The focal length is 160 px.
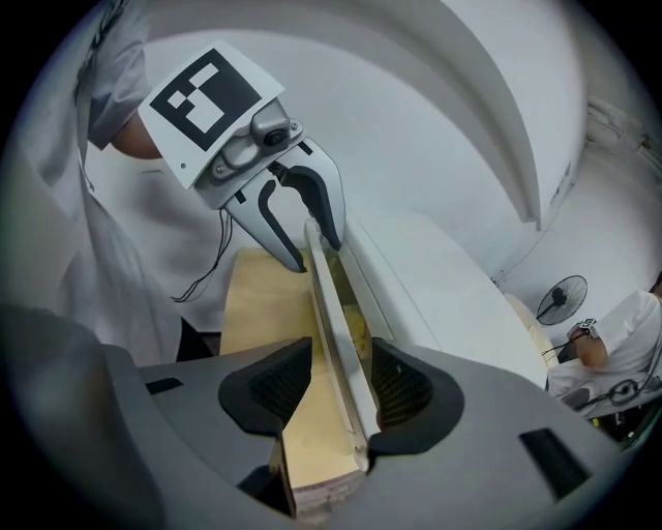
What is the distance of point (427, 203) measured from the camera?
570 millimetres

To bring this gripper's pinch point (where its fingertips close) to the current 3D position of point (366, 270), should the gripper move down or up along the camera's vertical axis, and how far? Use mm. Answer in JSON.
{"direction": "up", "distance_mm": 46}

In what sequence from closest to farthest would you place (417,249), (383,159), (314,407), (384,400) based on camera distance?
(384,400)
(417,249)
(314,407)
(383,159)

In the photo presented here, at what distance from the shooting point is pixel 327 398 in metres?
0.260

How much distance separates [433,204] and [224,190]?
2.383 ft

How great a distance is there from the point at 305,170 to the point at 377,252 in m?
0.101

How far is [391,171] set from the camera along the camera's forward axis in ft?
1.449

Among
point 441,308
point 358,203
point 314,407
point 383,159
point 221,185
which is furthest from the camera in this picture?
point 358,203

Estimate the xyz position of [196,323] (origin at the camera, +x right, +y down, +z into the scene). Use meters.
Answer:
(-0.818, 0.353, 0.706)

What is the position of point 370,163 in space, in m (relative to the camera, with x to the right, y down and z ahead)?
(0.105, -0.296, 0.408)

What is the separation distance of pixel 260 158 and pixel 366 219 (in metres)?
0.166

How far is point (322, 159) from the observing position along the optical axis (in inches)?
4.94

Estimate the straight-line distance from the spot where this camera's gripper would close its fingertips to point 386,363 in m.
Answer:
0.047

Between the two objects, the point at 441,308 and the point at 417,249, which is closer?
the point at 441,308

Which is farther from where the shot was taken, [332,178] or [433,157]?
[433,157]

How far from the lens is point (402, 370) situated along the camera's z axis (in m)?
0.062

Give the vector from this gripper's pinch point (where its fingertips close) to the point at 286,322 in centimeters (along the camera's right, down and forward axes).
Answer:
(-11.2, 9.0, 25.1)

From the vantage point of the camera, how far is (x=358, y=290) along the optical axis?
0.471 ft

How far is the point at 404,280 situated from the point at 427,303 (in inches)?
1.17

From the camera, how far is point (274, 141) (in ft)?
0.302

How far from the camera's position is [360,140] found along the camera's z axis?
1.166 feet

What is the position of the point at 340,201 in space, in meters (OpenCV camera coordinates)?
(0.006, -0.061, 0.147)

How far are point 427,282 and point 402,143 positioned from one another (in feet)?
1.518

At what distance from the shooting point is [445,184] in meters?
0.524

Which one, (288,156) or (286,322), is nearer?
(288,156)

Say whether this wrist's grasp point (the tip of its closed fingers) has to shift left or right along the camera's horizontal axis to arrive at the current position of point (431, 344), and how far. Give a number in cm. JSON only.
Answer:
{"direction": "right", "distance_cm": 8.3}

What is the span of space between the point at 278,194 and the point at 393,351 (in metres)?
0.452
